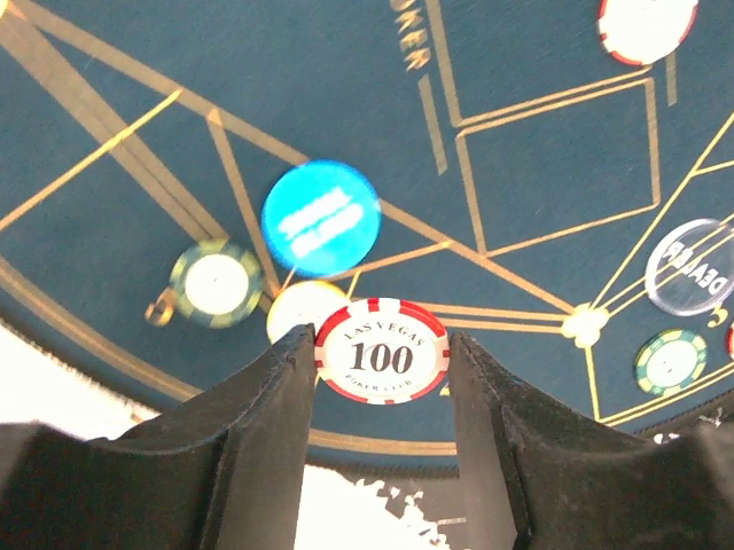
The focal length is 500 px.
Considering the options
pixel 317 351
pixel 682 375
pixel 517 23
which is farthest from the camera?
pixel 682 375

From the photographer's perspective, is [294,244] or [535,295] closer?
[294,244]

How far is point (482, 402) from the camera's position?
9.2 cm

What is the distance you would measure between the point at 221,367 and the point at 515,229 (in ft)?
0.519

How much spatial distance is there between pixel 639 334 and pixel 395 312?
7.27 inches

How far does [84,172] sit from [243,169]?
6.6 cm

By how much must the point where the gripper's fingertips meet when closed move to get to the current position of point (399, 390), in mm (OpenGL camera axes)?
(6, -16, -1)

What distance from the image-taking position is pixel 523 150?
220mm

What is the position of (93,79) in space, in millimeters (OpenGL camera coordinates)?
(-108, 77, -200)

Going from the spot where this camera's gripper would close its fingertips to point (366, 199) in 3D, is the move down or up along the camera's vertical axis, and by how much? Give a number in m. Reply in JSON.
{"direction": "up", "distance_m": 0.052}

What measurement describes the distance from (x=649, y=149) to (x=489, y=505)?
0.202 m

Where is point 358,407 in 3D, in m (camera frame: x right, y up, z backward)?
(-0.004, -0.070, -0.262)

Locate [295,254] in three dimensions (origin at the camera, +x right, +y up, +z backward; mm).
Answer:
(-32, 9, -223)

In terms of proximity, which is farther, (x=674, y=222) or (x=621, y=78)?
(x=674, y=222)

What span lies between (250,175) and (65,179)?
0.076 m

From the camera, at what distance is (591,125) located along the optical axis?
21.8 centimetres

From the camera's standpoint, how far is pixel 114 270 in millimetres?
227

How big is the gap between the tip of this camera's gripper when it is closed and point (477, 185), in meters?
0.107

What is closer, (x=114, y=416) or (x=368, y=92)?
(x=368, y=92)

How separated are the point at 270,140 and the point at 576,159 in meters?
0.137

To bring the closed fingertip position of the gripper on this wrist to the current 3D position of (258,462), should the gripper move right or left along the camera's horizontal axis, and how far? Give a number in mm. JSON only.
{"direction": "left", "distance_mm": 22}

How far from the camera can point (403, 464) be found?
0.278m

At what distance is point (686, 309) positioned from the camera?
25.2 cm

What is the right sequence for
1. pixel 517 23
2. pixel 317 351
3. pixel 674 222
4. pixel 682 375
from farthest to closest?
pixel 682 375
pixel 674 222
pixel 517 23
pixel 317 351

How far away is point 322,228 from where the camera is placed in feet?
0.723

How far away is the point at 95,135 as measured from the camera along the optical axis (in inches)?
8.14

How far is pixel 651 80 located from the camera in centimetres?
21.3
